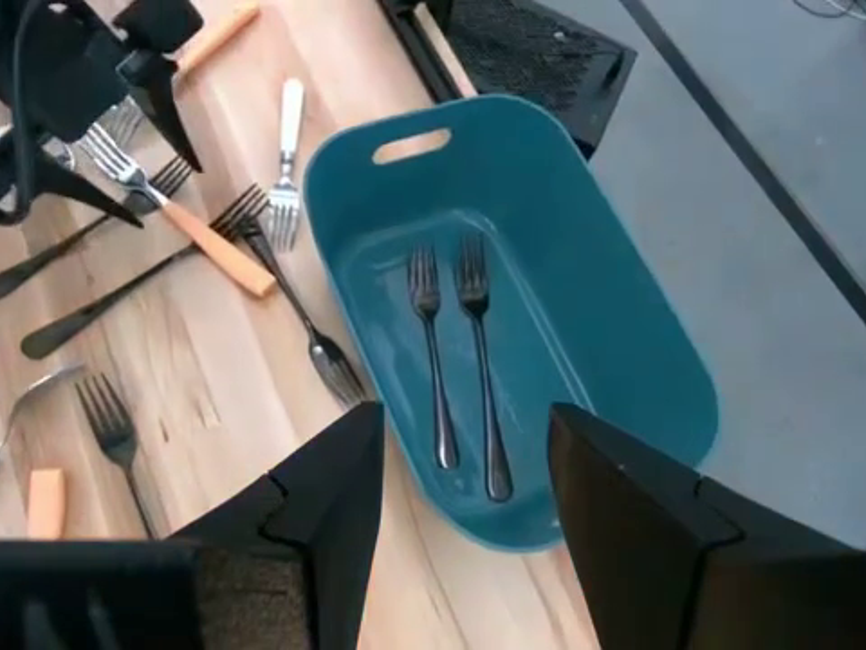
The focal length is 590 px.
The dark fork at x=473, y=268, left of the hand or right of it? right
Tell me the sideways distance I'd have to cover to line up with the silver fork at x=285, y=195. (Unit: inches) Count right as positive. -5
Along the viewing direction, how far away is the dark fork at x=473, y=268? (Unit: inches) 19
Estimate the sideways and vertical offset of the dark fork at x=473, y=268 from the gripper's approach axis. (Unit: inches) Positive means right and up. [1, -3]
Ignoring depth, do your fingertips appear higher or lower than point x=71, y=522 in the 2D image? higher
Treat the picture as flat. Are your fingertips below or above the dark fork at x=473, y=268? below
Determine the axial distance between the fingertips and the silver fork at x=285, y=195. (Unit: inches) 15
